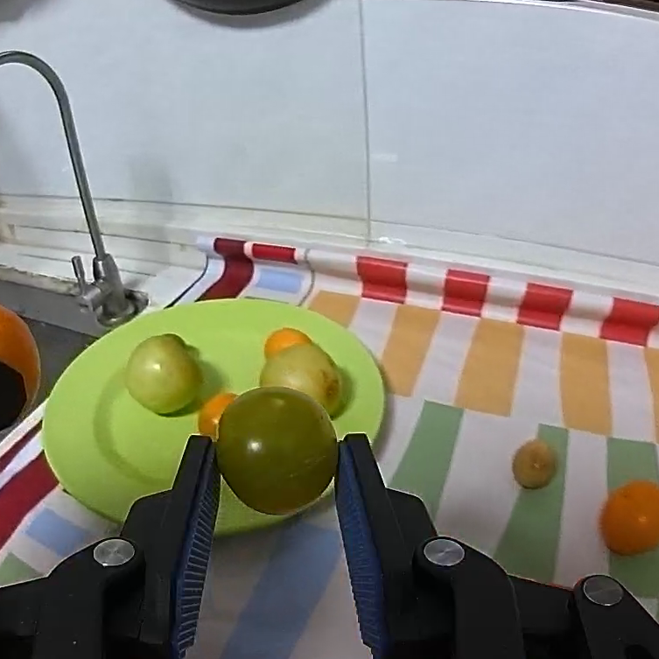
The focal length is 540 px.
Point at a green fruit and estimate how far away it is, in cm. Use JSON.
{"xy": [276, 447], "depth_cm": 11.0}
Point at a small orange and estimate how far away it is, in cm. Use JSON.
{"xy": [635, 519], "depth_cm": 20.8}
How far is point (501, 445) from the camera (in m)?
0.301
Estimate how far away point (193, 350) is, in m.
0.399
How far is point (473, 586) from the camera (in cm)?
6.9
